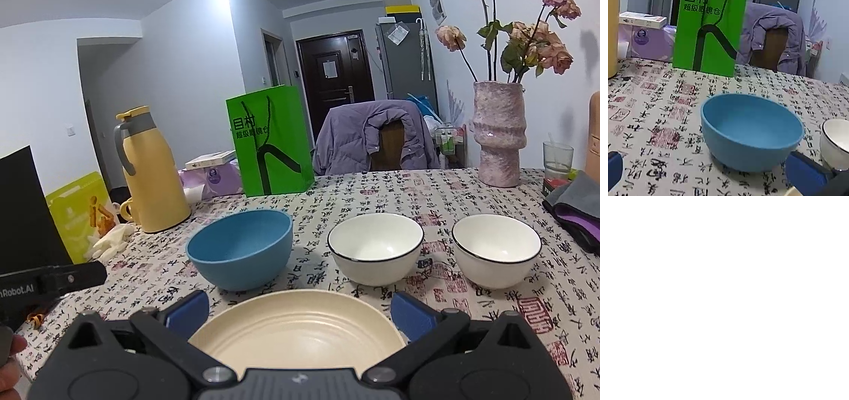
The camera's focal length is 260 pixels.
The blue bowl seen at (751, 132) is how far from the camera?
43.0 centimeters
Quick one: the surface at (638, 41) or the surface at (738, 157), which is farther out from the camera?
The surface at (638, 41)
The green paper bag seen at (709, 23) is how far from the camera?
66.9 centimeters
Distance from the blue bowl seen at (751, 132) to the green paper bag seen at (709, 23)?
36.0 centimeters
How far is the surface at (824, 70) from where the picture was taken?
208.6 centimeters
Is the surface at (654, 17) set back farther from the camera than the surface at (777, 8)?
No
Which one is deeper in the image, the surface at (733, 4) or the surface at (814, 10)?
The surface at (814, 10)
